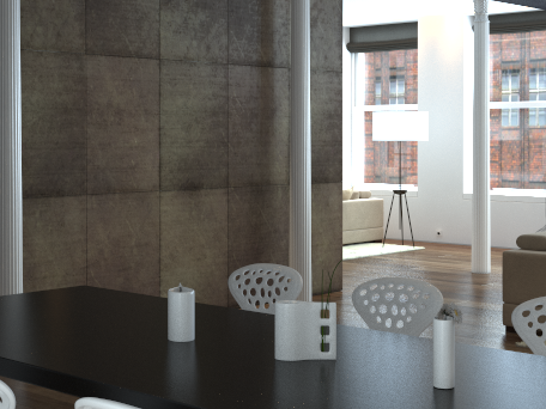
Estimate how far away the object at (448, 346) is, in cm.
293.6
